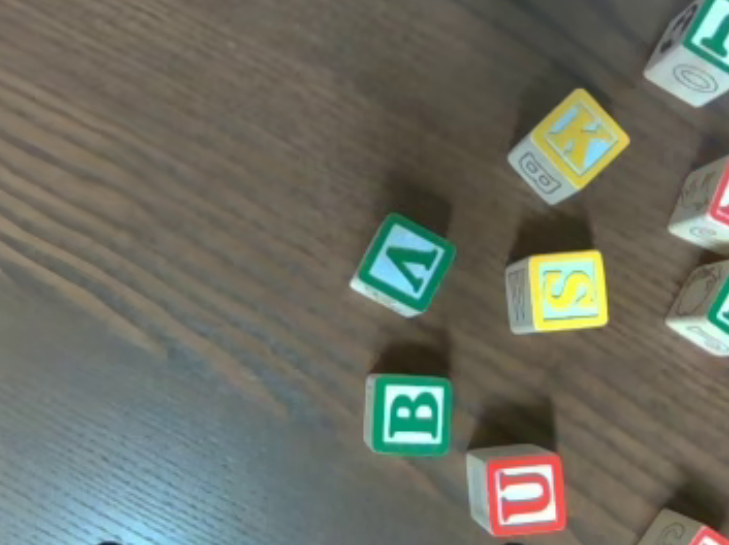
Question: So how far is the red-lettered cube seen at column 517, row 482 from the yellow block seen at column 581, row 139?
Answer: 13.7 cm

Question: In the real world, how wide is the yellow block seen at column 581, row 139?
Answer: 3.0 cm

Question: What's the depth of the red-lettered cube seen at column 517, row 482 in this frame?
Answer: 26.1 cm

